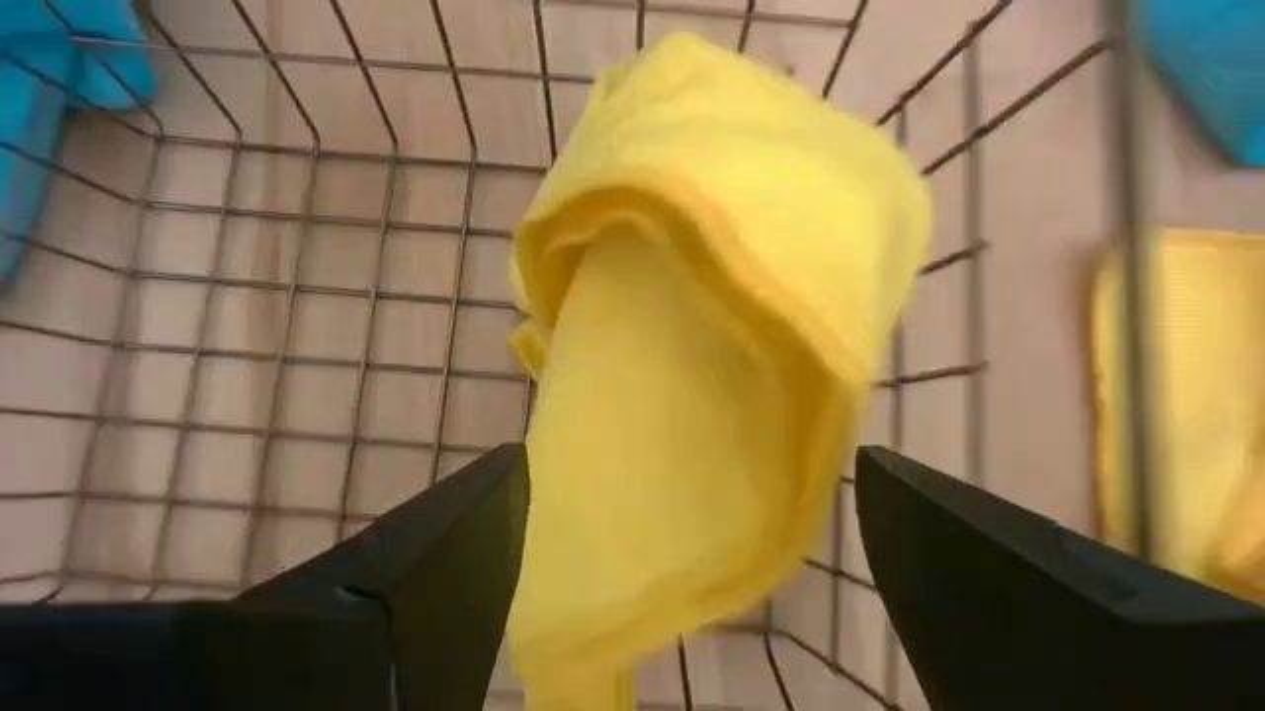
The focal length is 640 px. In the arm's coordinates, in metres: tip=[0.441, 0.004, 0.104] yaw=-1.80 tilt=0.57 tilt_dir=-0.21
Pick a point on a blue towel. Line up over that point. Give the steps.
Blue towel: at (46, 60)
Where the gripper would land: (688, 472)
Gap right in the picture ~ -0.206 m
Gap up in the picture ~ 0.136 m
Picture right, in the arm's axes = (cos(yaw), sin(yaw)) = (cos(-1.80), sin(-1.80)) = (-0.227, -0.974)
Picture up, in the arm's axes = (-sin(yaw), cos(yaw)) = (0.974, -0.227)
Move = gap right * picture right + gap up * picture up = -0.206 * (-0.227, -0.974) + 0.136 * (0.974, -0.227) = (0.179, 0.170) m
New position = tip + move = (0.441, 0.004) + (0.179, 0.170) = (0.620, 0.174) m
Distance to move = sqrt(0.179**2 + 0.170**2) = 0.247 m
Lined up already (within 0.02 m)? 0.247 >= 0.02, so no
